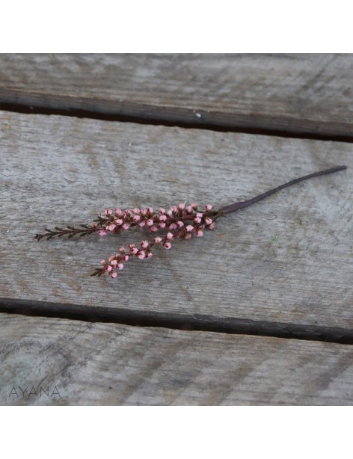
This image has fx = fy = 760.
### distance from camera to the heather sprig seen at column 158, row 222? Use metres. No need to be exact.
About 0.37 metres

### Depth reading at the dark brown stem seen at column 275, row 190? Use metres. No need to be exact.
About 0.38 metres

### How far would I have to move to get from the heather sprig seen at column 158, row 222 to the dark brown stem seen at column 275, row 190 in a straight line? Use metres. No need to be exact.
About 0.06 metres

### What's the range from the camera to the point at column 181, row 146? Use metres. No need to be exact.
About 0.39 metres

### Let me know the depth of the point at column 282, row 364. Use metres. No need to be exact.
About 0.36 metres

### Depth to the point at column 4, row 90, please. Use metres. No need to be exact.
About 0.39 metres

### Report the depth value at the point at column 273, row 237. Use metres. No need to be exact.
About 0.37 metres

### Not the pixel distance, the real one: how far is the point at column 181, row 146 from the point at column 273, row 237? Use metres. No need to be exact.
About 0.07 metres

